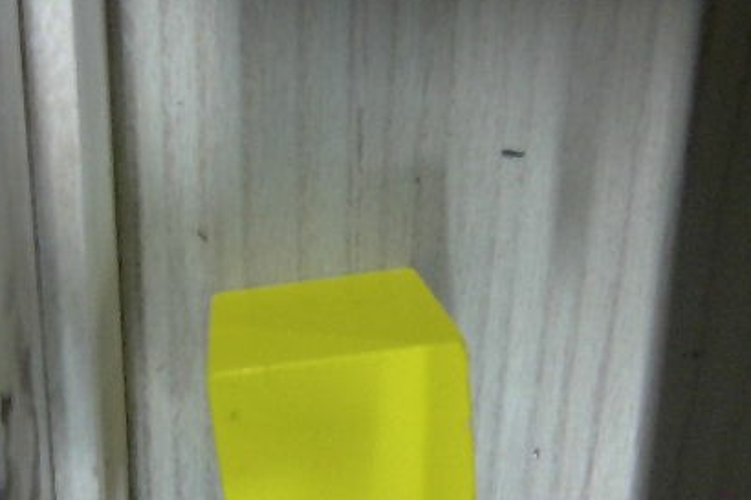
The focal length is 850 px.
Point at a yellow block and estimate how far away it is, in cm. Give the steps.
Position in the image: (336, 374)
Edges: (216, 449), (469, 415)
Size in the image = √((469 − 216)² + (449 − 415)²) = 255 px
Actual size ≈ 4.8 cm
Depth = focal length × actual size / size in the image = 850 × 4.8 / 255 = 16.0 cm
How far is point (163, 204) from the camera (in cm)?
19.4
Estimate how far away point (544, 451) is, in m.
0.221
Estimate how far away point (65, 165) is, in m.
0.152
